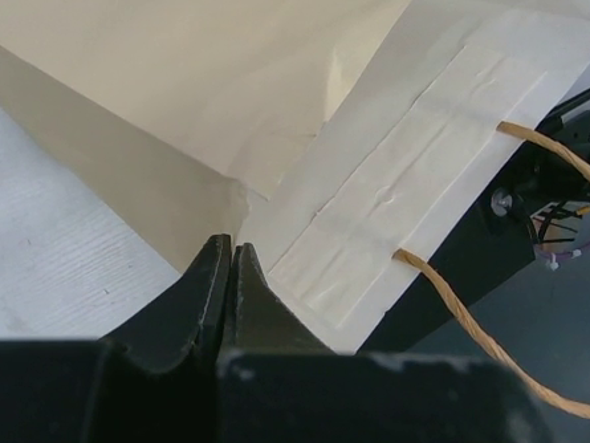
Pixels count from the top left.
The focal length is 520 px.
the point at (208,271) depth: 0.114 meters.
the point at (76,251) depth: 0.366 meters.
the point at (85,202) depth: 0.364 meters.
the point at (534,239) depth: 0.594 meters.
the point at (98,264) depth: 0.375 meters.
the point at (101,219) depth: 0.371 meters.
